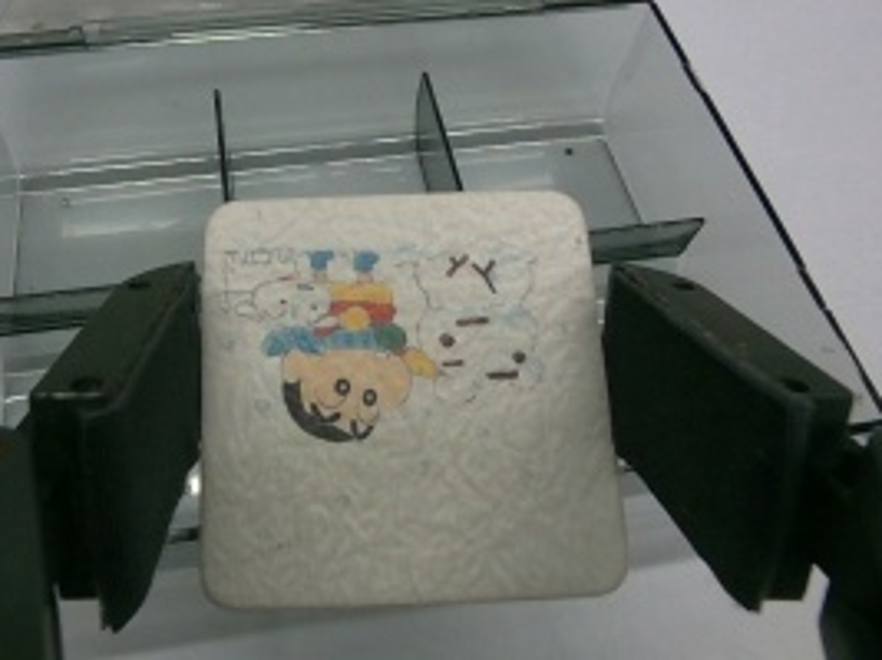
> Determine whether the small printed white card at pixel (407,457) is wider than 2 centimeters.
yes
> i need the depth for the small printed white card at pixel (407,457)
approximately 86 millimeters
